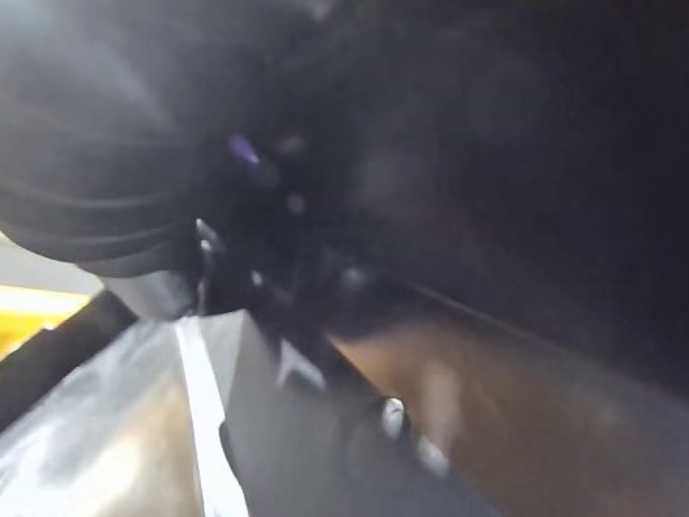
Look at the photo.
Can you tell how much farther the camera is from the point at column 245, row 374 than from the point at column 600, row 376?
Answer:
3.2 centimeters
Estimate the depth separation of the point at column 137, row 488 relative to the point at column 299, row 103.
Answer:
2.0 centimeters
Please report the distance between the lens and the point at column 416, row 172.
Answer:
7.1 centimeters
Depth of the point at column 411, row 129 from the viewer?
Answer:
6.7 centimeters
What depth does the camera see the point at column 428, row 359 at?
Answer:
7.4 centimeters
